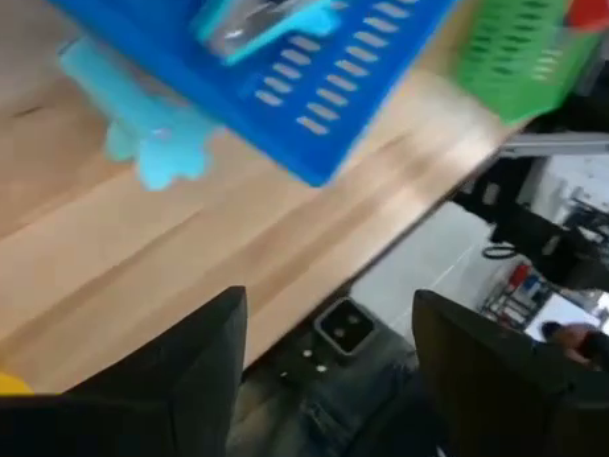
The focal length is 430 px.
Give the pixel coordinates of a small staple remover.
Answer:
(149, 128)

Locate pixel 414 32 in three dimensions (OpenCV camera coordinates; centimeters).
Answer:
(4.4, -8.0, 17.5)

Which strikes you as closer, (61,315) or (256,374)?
(61,315)

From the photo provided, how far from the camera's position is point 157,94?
17.7cm

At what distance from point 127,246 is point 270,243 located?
11.0 centimetres

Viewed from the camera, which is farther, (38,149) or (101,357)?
(101,357)

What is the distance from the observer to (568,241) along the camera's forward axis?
689mm

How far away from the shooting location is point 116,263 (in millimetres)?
212

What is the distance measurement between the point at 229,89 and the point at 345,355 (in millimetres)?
261

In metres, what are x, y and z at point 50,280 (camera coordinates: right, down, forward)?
(-0.115, 0.024, 0.190)

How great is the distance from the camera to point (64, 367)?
21.9 centimetres

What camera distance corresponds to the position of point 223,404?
0.084 m

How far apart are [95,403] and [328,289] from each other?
1.170 feet

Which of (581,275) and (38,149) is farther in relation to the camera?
(581,275)

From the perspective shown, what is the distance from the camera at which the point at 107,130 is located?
0.176 meters

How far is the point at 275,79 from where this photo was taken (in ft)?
0.640

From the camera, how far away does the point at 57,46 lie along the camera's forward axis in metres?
0.146

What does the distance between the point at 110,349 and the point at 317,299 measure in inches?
7.63
